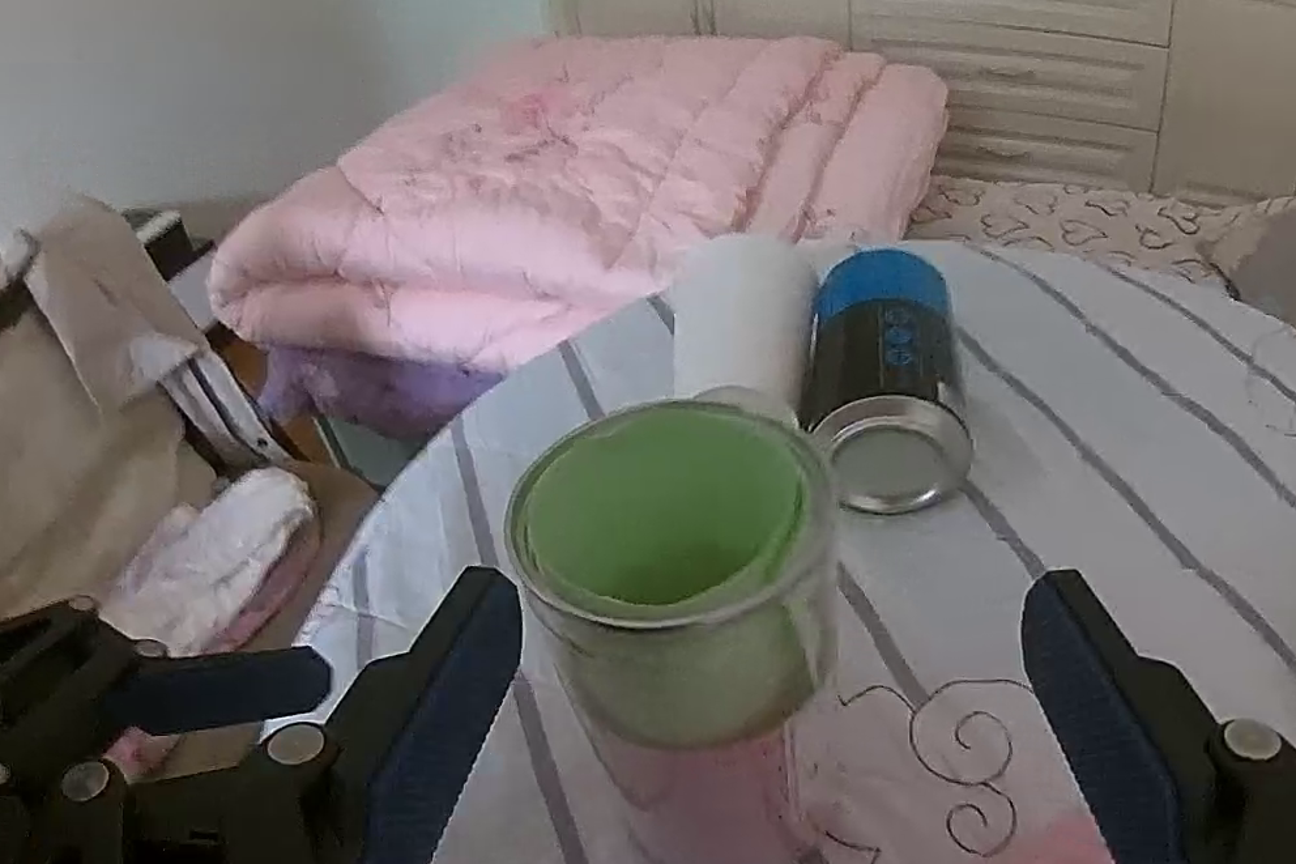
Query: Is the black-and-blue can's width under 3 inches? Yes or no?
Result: yes
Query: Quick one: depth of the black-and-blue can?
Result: about 11.7 inches
